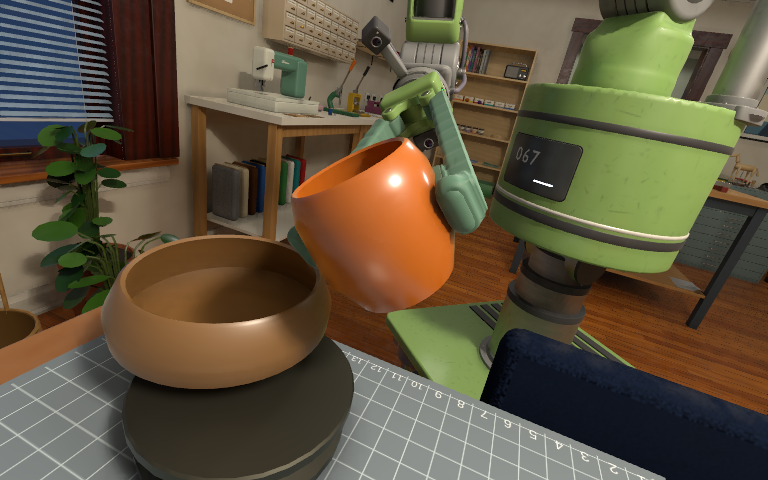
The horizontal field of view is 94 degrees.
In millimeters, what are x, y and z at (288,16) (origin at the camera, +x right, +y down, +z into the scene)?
(-553, -1295, 2068)

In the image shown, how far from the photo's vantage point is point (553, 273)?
71.4cm

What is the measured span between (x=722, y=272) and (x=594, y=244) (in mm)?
2416

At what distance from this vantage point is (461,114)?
4631 mm

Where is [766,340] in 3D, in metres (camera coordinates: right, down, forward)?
(2.567, 0.675, 2.396)

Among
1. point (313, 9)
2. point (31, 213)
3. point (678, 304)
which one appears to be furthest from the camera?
point (678, 304)

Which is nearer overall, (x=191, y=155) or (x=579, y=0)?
(x=191, y=155)

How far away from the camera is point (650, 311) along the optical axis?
2.494 meters

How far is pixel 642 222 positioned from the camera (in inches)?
21.48

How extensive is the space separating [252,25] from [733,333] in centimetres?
363.7

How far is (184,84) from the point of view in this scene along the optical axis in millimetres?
1755

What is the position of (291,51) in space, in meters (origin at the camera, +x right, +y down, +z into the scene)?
(-0.499, -1.018, 1.927)

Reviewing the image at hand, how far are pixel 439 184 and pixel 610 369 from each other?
0.348 metres

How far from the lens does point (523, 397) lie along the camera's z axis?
0.440 m

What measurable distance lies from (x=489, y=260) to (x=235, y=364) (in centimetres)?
274.6

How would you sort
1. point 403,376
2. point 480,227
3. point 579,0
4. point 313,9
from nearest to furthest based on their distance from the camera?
point 403,376
point 313,9
point 480,227
point 579,0

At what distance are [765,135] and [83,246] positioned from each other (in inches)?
220.36

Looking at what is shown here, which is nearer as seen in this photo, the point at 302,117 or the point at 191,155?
the point at 302,117

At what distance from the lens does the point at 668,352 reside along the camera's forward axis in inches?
79.90

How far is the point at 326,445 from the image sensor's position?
272 mm

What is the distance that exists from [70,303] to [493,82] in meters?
4.549

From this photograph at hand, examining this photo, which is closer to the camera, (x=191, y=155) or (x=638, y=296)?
(x=191, y=155)

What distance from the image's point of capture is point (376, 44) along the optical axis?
1.246 ft
